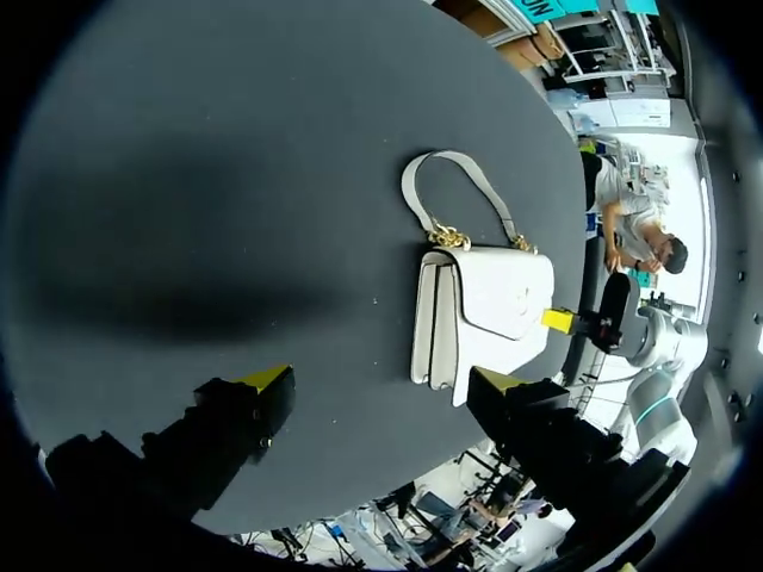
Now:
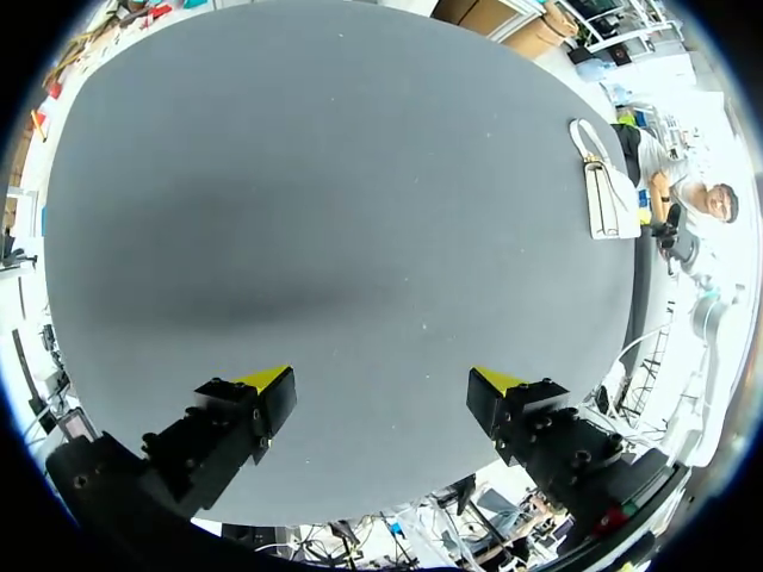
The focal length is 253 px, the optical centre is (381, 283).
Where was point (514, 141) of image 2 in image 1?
[486, 129]
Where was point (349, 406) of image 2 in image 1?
hidden
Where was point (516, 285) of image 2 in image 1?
hidden
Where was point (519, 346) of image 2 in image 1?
hidden
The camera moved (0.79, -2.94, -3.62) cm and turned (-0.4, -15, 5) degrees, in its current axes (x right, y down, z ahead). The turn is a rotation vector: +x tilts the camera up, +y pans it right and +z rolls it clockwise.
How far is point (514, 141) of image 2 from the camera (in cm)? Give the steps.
In image 1: (486, 129)
Lens distortion: too large to triangulate
Estimated depth ≈ 24.6 cm
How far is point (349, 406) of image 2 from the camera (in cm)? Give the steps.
In image 1: hidden, so can't triangulate
Estimated depth ≈ 22.3 cm
